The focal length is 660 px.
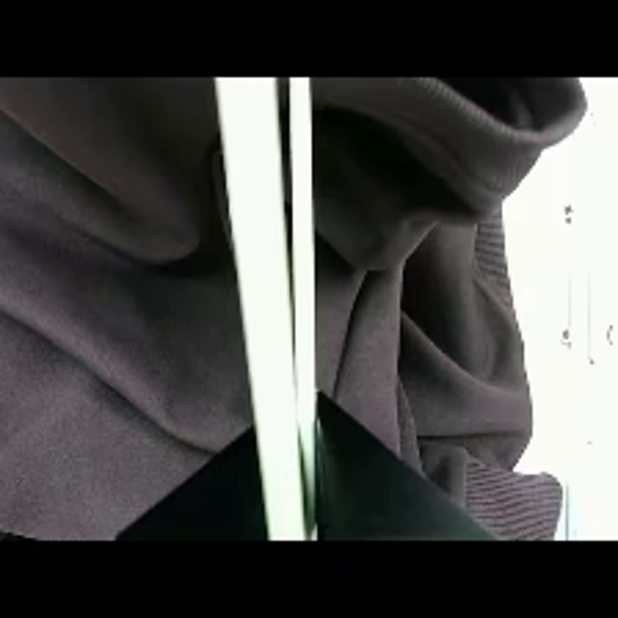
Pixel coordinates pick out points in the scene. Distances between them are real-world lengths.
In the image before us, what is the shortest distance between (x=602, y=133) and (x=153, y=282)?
269 mm

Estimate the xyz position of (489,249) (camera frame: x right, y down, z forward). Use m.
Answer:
(0.102, -0.035, 0.336)

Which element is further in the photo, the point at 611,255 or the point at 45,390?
the point at 611,255

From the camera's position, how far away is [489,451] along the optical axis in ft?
0.985

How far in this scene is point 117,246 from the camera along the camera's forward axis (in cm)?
27.2

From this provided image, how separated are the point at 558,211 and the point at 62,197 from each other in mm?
255

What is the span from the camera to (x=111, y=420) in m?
0.259

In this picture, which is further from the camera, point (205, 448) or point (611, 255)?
point (611, 255)

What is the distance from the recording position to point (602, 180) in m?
0.369

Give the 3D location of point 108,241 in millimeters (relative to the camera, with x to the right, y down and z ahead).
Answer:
(-73, -32, 271)

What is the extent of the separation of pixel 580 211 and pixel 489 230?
63 millimetres

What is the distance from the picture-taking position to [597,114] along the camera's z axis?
0.376 meters

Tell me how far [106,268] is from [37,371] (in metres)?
0.049

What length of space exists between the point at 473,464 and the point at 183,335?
0.139m

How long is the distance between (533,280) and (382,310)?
0.393ft

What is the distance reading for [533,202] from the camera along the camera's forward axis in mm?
355

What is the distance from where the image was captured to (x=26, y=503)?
0.791 feet

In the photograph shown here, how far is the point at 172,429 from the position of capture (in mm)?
258

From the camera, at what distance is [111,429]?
25.8 centimetres

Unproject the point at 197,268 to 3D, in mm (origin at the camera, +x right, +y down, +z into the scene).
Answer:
(-38, -21, 279)
